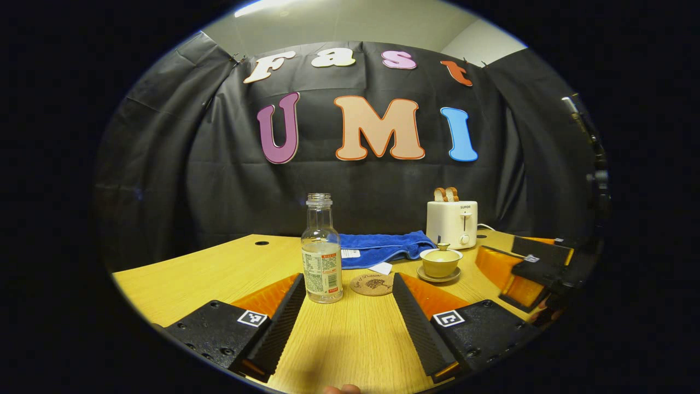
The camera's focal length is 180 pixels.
Input: Tell me the distance between the lidded cream teacup located at 440,261 and the round cork coaster located at 372,284.
1. 4 centimeters
2. 7 centimeters
3. 14 centimeters
Output: 3
Input: Distance, the spot at pixel 426,225 to the spot at pixel 466,166?
1. 34 centimeters
2. 57 centimeters
3. 94 centimeters
Output: 1
Input: Distance, the white toaster located at 452,223 to the spot at pixel 337,127?
1. 56 centimeters
2. 91 centimeters
Output: 1
Input: How far is the spot at pixel 426,225 from where the picture was taken?
1. 65 centimeters
2. 31 centimeters
Output: 1
